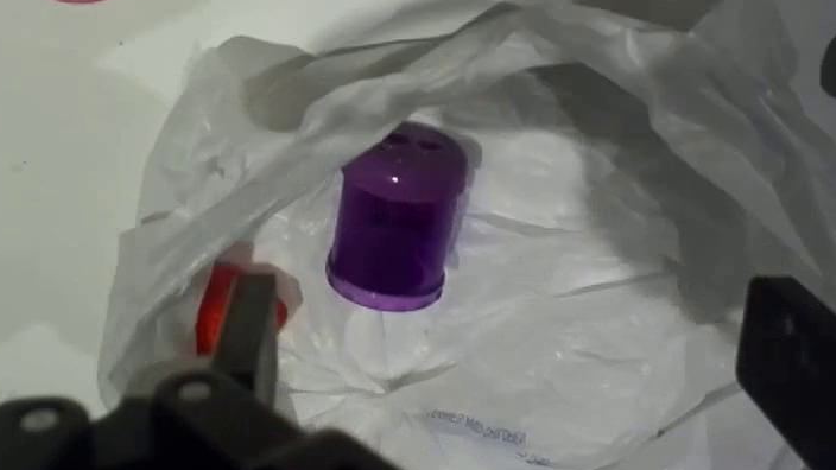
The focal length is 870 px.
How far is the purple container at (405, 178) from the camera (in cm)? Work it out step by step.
Physical span: about 4.2 cm
Edge pixels: (339, 203), (454, 229)
Apparent span = sqrt((454 - 339)^2 + (229 - 203)^2) = 118 px
Depth = focal length * physical span / apparent span = 870 * 4.2 / 118 = 31.0 cm
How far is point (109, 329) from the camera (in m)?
0.28
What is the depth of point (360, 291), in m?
0.32
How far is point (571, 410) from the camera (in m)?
0.38
